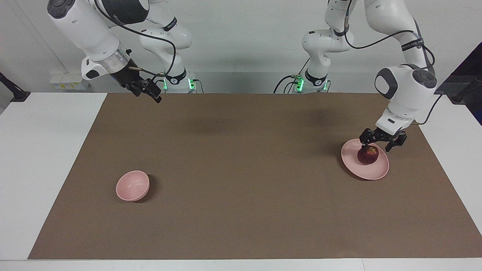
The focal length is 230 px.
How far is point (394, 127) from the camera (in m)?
0.735
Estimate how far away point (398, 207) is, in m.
0.884
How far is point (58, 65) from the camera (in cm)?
181.1
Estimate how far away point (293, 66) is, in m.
1.885
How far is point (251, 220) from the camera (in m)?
0.850
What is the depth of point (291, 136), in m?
1.079
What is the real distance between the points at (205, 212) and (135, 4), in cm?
68.8
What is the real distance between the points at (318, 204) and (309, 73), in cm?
75.3
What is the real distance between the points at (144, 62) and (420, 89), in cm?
178.7
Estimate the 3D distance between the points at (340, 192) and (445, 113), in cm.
78.1
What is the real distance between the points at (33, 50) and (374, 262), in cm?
243.0
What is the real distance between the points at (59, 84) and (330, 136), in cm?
212.2
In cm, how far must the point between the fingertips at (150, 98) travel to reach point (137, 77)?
12.3
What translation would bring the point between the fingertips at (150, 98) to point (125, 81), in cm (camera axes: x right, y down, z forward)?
-1.7, -2.5, -13.0
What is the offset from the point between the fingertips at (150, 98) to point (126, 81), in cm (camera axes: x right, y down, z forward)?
-1.5, -2.6, -13.1
